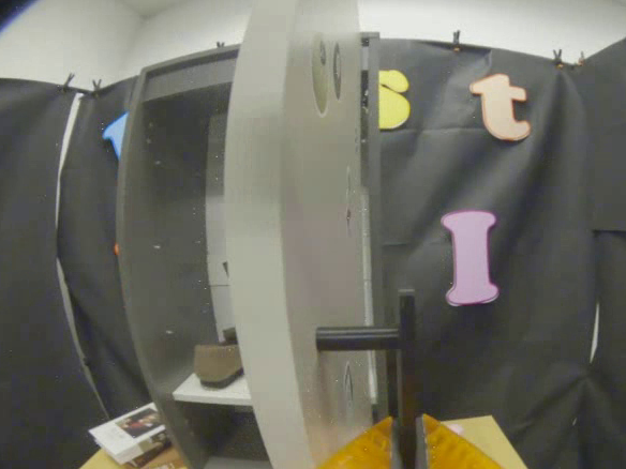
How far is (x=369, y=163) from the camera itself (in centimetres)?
45.4

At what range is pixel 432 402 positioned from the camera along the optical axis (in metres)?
0.973

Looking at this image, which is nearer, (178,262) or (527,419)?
(178,262)

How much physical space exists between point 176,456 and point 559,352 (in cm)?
123.0

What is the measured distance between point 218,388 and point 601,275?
1112 millimetres

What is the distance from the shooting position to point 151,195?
0.565 meters

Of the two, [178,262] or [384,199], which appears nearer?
[178,262]

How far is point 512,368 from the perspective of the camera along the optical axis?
0.908 meters

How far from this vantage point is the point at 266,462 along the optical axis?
55.9 centimetres

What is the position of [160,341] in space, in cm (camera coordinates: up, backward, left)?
(-19.6, -53.8, 28.0)

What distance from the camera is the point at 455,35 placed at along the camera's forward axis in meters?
0.974

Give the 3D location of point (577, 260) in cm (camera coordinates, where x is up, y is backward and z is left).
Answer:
(-6.8, -85.1, -81.8)

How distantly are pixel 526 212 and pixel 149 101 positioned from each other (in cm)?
105.3

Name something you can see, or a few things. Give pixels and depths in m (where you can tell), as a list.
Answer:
- cabinet door [293,238]
- pale shelf [202,394]: 0.521 m
- shoe cabinet [159,248]: 0.585 m

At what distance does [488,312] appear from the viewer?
94.1 cm

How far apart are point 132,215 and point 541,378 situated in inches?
49.30

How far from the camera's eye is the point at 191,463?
1.638 feet

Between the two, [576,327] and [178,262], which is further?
[576,327]
